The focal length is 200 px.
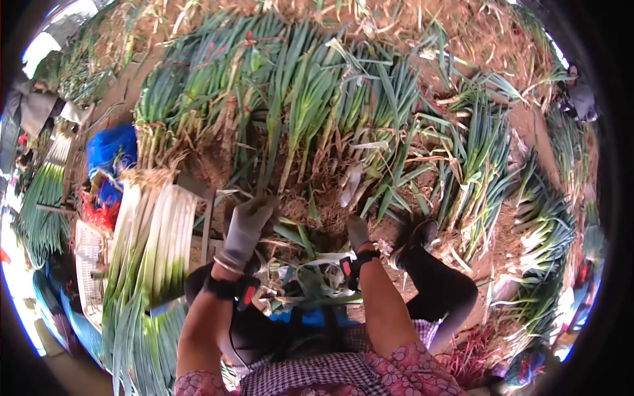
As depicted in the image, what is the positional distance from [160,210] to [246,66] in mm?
621

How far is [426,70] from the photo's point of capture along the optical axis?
832mm

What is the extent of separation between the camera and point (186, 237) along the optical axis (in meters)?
0.52

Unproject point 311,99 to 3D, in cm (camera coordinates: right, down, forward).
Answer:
(3.0, -33.2, 68.8)

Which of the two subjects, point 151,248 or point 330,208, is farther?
point 330,208

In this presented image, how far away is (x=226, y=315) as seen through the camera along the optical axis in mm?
285

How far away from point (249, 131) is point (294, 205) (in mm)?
369

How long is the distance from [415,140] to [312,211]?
0.54 m

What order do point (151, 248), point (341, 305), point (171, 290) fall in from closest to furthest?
1. point (151, 248)
2. point (171, 290)
3. point (341, 305)

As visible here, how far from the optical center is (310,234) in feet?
2.35

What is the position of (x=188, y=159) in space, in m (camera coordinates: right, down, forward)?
(-0.462, -0.125, 0.711)

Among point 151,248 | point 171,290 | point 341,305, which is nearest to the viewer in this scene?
point 151,248

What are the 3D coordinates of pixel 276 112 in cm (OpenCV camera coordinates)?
(-10.3, -29.6, 72.5)

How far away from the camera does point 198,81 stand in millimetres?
719

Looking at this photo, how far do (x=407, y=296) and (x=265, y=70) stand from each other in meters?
1.09

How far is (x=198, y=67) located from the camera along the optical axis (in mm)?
735

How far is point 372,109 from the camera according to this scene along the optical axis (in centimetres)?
74.1

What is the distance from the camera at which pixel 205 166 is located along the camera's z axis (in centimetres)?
73.8

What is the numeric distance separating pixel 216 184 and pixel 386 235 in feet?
2.22

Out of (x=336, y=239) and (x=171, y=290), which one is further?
(x=336, y=239)

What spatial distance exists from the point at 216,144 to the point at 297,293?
1.994ft

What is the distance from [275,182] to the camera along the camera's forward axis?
28.50 inches
